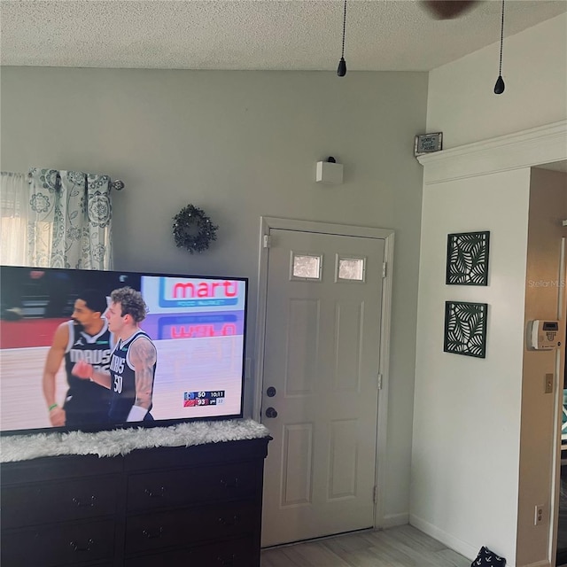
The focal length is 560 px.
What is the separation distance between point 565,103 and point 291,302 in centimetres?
194

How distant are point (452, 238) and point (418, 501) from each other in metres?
1.86

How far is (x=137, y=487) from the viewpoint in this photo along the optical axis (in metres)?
2.61

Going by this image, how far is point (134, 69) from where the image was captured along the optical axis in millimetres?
3094

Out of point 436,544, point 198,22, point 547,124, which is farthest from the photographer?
point 436,544

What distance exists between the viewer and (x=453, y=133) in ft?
12.6

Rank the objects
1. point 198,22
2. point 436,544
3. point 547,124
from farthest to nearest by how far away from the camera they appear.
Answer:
1. point 436,544
2. point 547,124
3. point 198,22

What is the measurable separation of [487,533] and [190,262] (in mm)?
2454

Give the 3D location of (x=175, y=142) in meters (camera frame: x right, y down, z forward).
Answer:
(-0.62, -0.81, 3.22)

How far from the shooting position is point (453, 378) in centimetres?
376

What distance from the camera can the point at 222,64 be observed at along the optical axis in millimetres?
3234

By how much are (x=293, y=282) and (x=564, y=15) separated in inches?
85.0

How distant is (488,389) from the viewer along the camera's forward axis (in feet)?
11.5

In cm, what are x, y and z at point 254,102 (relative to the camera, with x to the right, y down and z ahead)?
(-18, -111, 344)

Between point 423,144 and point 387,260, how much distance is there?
859mm

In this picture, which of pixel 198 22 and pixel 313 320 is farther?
pixel 313 320

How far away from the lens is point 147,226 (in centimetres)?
314

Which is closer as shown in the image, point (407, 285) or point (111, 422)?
point (111, 422)

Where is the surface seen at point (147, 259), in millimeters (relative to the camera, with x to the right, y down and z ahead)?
(-761, -136, 3137)

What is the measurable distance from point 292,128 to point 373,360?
5.40 ft

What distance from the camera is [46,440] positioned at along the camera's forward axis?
2529 millimetres

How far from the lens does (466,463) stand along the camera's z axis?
3.62 meters

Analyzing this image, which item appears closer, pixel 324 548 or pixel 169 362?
pixel 169 362
